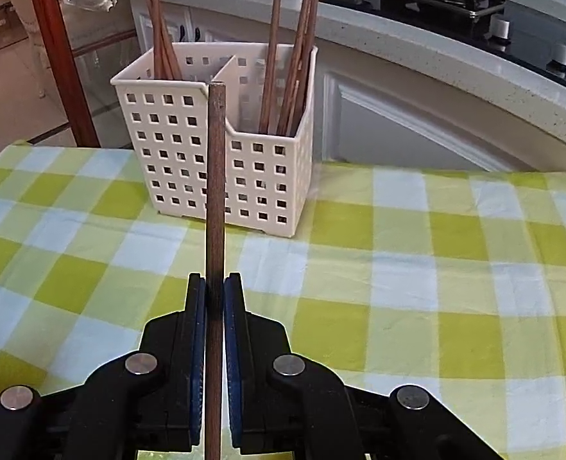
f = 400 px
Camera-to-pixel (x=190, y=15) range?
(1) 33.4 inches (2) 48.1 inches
(1)
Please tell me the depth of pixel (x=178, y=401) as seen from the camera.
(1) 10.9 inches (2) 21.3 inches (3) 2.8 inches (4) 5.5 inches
(3)
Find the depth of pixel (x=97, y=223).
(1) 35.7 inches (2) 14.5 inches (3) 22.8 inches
(2)
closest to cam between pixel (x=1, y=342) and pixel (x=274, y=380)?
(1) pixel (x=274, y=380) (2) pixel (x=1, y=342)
(1)
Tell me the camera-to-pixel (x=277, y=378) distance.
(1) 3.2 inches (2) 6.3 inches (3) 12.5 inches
(1)
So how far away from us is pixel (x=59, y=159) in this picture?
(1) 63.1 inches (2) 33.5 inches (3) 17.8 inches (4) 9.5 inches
(3)
